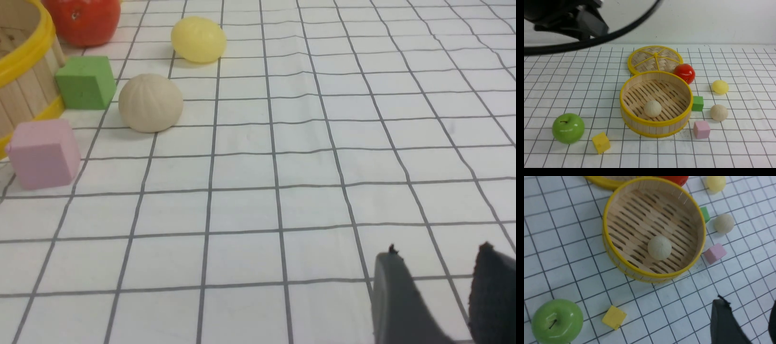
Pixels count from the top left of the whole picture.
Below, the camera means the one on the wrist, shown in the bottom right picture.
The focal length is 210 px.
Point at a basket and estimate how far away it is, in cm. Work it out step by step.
Pixel: (619, 265)
Endpoints: (602, 230), (706, 230)
Apparent span = 706 − 602 = 104 px
Real span ≈ 22.6 cm
Distance from the camera = focal length × real span ÷ apparent span = 210 × 22.6 ÷ 104 = 45.6 cm
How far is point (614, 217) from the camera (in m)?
0.46
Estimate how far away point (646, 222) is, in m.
0.49
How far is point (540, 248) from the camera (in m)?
0.43
